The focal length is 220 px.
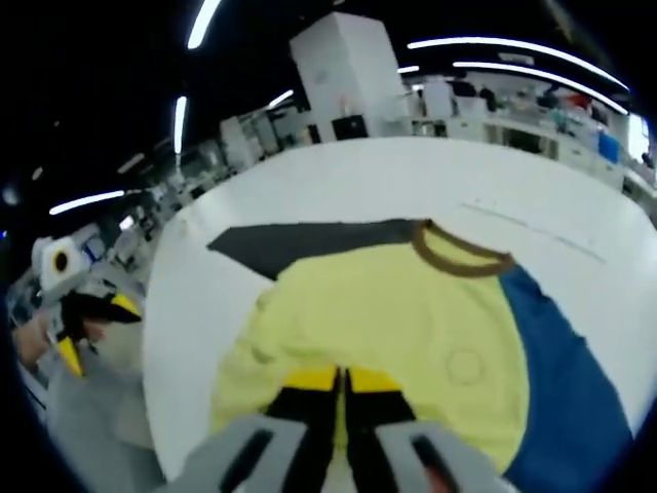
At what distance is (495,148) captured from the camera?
55.7 cm

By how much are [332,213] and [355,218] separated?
0.198 feet

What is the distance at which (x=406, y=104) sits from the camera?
1.81 metres

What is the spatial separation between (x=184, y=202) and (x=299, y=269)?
537.2 cm

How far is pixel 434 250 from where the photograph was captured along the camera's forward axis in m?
0.24

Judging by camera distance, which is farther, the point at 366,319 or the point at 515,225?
the point at 515,225

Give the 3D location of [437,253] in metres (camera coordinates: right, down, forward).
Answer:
(0.119, -0.016, 0.237)

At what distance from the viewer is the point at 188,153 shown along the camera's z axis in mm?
3872

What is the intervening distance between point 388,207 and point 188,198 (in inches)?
211.20

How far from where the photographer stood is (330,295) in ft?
0.75

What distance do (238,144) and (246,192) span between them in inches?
205.83

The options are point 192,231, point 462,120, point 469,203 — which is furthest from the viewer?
point 462,120

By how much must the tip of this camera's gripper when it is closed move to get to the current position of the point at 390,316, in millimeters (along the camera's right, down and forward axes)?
(38, -9, 65)

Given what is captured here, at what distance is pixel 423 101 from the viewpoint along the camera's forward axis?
66.19 inches

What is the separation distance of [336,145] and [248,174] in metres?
0.59

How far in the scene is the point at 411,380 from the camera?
0.14m

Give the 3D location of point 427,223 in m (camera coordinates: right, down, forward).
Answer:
(0.124, -0.061, 0.277)

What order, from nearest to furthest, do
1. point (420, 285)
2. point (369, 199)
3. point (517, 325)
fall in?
point (517, 325) → point (420, 285) → point (369, 199)

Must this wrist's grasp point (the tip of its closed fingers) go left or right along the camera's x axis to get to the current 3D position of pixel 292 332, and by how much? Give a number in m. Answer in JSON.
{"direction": "left", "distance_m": 0.055}

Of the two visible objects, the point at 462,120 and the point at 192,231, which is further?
the point at 462,120

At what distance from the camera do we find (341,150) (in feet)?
2.99

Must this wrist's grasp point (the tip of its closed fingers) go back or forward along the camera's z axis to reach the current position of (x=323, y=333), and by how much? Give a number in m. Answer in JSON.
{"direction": "forward", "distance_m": 0.067}

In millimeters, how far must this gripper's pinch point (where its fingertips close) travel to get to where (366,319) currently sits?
71

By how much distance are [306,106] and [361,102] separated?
1.01 metres

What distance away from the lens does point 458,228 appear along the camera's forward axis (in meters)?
0.27

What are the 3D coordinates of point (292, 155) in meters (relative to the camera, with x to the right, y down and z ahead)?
(-0.297, -0.722, 1.240)

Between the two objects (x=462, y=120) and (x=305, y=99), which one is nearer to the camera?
(x=462, y=120)
